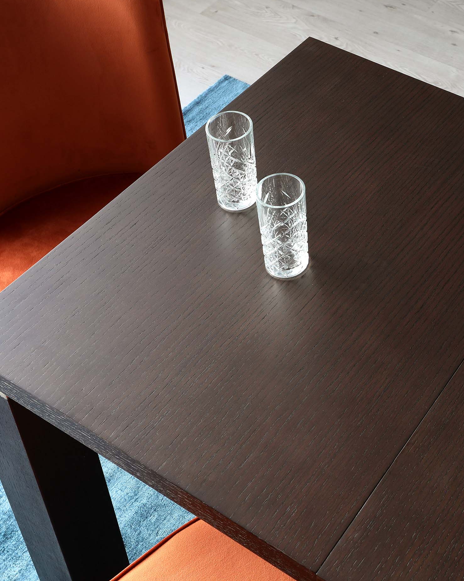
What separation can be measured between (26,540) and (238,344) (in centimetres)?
61

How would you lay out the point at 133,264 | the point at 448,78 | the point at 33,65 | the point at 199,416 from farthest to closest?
the point at 448,78 → the point at 33,65 → the point at 133,264 → the point at 199,416

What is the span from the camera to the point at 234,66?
280 cm

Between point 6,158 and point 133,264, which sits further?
point 6,158

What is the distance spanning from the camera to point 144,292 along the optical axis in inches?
41.2

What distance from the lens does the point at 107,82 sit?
5.11ft

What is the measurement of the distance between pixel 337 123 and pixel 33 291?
566 millimetres

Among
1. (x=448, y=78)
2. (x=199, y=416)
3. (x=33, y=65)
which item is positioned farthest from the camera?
(x=448, y=78)

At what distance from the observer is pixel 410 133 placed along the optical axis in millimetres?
1240

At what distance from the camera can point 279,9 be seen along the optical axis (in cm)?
305

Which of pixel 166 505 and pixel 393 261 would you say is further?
pixel 166 505

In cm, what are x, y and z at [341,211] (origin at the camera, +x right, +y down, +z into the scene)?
(16, -12, 112)

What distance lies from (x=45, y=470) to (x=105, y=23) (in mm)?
867

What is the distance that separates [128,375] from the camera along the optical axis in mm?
949

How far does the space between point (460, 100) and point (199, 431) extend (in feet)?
2.54

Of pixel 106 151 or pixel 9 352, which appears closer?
pixel 9 352

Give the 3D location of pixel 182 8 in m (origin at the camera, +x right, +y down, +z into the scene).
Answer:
(-0.20, -1.13, 3.08)

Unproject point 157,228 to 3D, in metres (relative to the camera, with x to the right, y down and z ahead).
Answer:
(-0.11, -0.09, 1.13)

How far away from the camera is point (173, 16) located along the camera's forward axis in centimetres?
305

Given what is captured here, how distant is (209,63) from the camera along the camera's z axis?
282 cm

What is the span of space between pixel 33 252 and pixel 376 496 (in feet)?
3.16

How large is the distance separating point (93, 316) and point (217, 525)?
34cm

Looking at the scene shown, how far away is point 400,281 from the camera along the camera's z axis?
1.03 m
